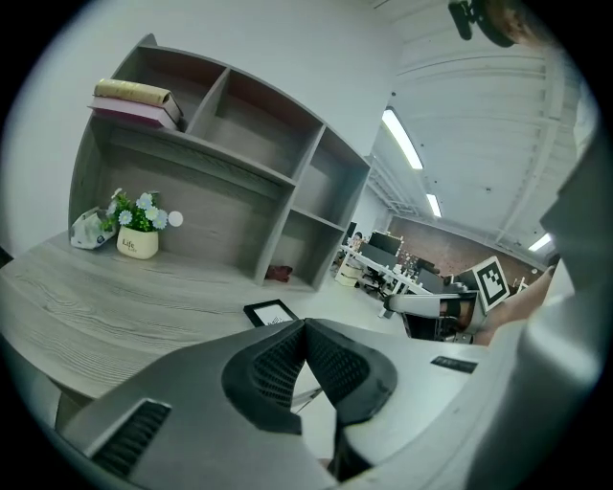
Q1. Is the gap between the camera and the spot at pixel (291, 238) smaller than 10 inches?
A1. no

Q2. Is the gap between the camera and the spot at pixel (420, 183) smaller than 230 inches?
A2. yes

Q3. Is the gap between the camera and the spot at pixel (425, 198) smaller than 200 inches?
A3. yes

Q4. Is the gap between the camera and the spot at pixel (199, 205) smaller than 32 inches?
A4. yes

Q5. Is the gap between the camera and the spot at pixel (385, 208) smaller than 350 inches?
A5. yes

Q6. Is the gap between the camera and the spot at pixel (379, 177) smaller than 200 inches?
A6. yes

